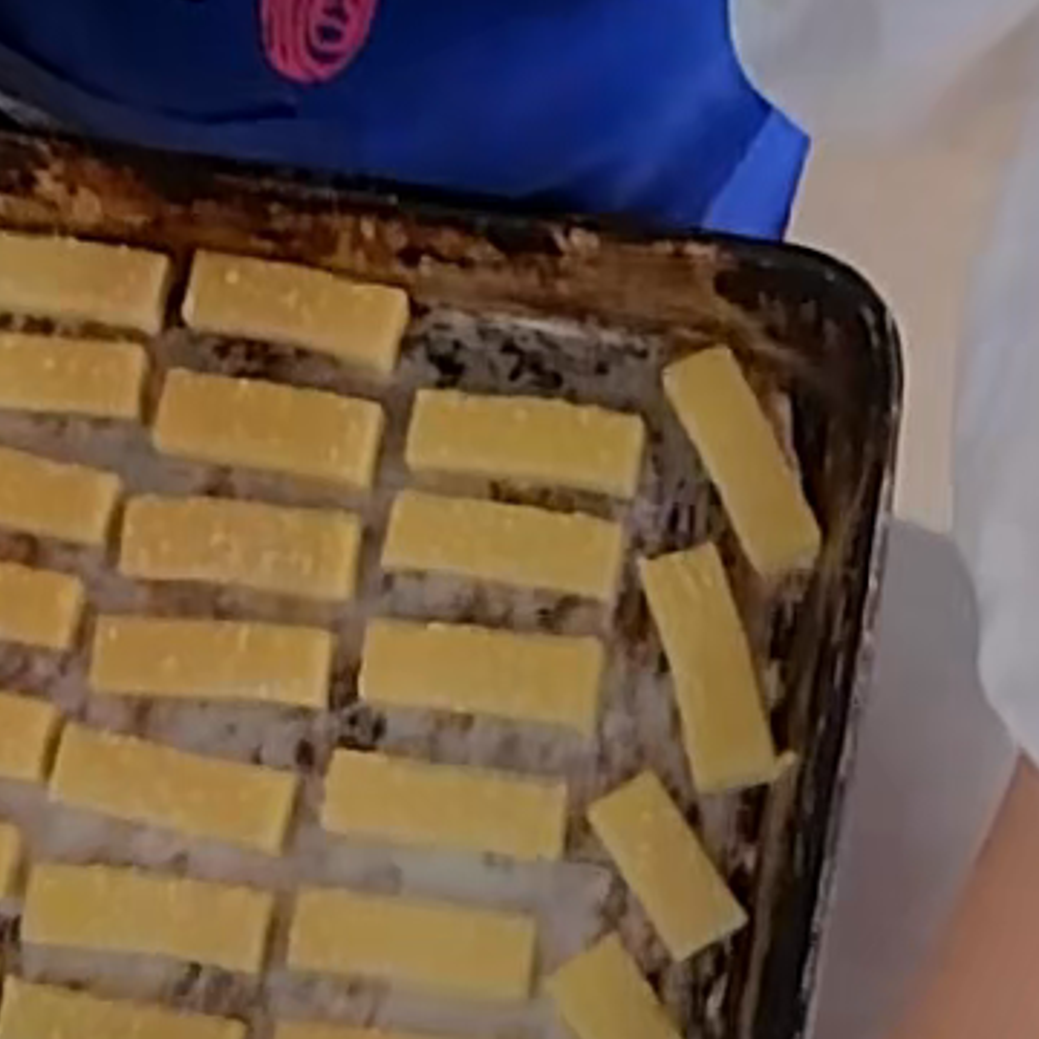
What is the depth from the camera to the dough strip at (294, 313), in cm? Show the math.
Edge pixels: (187, 285), (403, 335)
Real size across the view ≈ 7.1 cm
Size in pixels = √((403 - 187)² + (335 - 285)²) = 222 px
Focal length ≈ 1650 px
Distance from the camera = focal length · real size / size in pixels = 1650 · 7.1 / 222 = 52.8 cm
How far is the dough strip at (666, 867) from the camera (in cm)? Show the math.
Edge pixels: (614, 788), (712, 947)
Real size across the view ≈ 5.4 cm
Size in pixels = √((712 - 614)² + (947 - 788)²) = 187 px
Distance from the camera = focal length · real size / size in pixels = 1650 · 5.4 / 187 = 47.6 cm
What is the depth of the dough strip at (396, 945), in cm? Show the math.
Edge pixels: (291, 927), (535, 961)
Real size across the view ≈ 7.2 cm
Size in pixels = √((535 - 291)² + (961 - 927)²) = 246 px
Distance from the camera = focal length · real size / size in pixels = 1650 · 7.2 / 246 = 48.3 cm
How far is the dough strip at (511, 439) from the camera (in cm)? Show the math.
Edge pixels: (408, 428), (643, 456)
Real size across the view ≈ 7.4 cm
Size in pixels = √((643 - 408)² + (456 - 428)²) = 237 px
Distance from the camera = focal length · real size / size in pixels = 1650 · 7.4 / 237 = 51.5 cm
